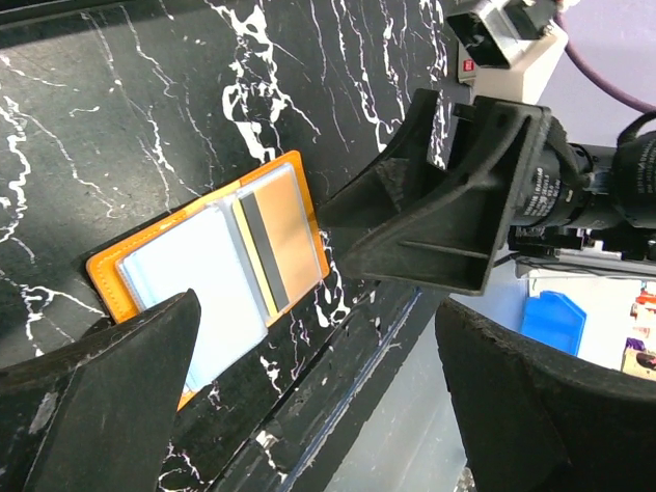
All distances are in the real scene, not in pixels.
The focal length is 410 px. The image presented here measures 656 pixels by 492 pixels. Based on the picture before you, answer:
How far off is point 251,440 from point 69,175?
0.713 feet

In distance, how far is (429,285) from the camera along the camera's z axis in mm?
231

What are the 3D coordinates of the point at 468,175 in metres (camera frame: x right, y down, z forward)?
(0.071, -0.035, 0.207)

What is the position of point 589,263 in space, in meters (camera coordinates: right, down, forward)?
(0.469, 0.031, 0.734)

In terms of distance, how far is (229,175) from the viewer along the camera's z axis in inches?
9.84

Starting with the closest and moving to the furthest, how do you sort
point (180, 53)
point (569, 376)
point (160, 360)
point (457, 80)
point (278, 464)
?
point (569, 376), point (160, 360), point (180, 53), point (278, 464), point (457, 80)

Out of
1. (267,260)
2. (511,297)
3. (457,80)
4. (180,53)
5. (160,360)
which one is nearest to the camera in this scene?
(160,360)

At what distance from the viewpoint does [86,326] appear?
0.631ft

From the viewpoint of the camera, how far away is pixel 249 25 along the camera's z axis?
0.25 metres

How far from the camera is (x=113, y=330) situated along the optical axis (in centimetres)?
10.2

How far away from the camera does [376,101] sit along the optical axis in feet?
1.20

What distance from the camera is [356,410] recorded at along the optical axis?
0.40 metres

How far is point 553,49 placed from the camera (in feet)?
0.74

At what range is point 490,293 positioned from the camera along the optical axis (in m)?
0.71

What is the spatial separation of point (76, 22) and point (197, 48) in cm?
6.2

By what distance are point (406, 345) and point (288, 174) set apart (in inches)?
10.93

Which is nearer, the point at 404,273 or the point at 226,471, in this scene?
the point at 404,273

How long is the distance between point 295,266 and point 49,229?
6.06 inches

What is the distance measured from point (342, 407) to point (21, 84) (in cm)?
33.4

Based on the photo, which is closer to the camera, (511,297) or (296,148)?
(296,148)

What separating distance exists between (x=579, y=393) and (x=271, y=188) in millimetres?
221

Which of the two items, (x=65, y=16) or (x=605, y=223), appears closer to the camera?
(x=65, y=16)

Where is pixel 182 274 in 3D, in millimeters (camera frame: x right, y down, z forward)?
(-78, 15, 215)
